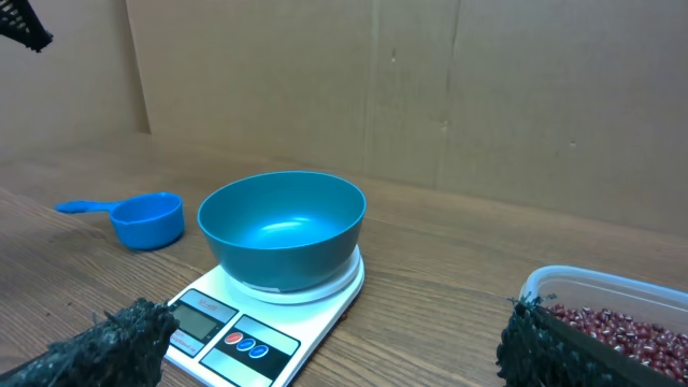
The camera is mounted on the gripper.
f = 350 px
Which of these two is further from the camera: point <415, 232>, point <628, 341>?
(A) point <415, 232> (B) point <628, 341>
A
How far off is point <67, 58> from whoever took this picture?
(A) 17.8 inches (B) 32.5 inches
B
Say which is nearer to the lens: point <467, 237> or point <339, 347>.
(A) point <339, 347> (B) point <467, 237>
A
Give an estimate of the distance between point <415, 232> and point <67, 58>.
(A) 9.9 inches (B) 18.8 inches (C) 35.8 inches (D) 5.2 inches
C
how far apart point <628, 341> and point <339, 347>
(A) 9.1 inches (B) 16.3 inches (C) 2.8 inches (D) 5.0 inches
A
